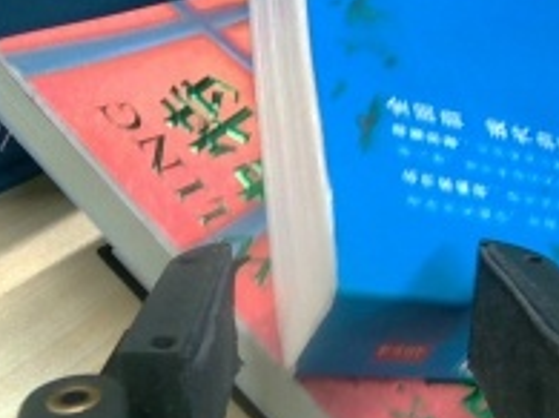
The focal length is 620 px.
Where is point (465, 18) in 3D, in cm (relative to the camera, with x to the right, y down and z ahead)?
(4.9, -4.9, 16.4)

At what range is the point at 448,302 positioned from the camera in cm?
9.5

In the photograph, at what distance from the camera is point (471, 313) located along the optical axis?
3.70 inches

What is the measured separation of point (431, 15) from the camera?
0.158 m

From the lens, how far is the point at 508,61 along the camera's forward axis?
158mm

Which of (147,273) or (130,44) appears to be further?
(130,44)

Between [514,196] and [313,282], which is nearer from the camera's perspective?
[313,282]

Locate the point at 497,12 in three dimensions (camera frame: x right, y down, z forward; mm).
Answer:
(59, -53, 171)

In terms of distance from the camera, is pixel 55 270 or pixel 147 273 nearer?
pixel 147 273

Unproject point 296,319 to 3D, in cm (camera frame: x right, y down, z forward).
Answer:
(0.3, 1.8, 10.2)

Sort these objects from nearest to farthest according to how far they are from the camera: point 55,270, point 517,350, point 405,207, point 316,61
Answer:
point 517,350, point 405,207, point 316,61, point 55,270

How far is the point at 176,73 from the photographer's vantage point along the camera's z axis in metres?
0.164

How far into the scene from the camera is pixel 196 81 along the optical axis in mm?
165

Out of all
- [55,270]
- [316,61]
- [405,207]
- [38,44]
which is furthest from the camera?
[55,270]

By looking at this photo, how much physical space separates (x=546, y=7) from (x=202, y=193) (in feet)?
0.383

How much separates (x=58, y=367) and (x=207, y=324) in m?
0.123

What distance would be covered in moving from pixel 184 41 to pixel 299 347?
103 millimetres

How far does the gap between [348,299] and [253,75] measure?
3.82 inches

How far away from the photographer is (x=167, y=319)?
76 mm

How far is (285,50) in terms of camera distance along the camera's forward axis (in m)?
0.141

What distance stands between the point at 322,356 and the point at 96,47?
0.102m

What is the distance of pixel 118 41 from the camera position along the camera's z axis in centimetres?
16.4

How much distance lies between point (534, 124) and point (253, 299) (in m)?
0.075
